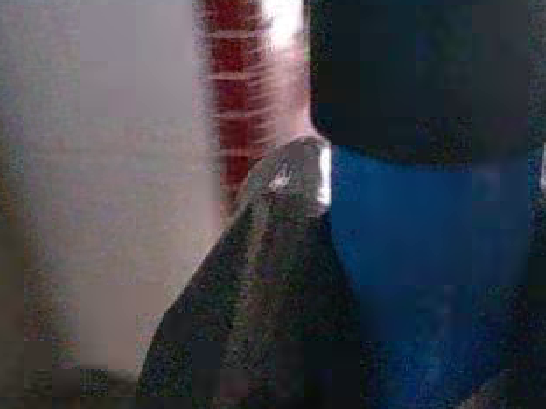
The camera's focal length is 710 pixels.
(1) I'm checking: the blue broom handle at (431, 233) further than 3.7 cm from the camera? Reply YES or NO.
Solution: YES
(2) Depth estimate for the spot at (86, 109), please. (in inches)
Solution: 33.1 in
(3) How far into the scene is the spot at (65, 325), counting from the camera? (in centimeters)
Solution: 101.8 cm
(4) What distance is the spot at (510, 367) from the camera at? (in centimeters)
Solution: 7.4 cm
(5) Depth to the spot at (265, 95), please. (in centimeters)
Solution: 76.4 cm
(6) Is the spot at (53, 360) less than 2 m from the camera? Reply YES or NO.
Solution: YES
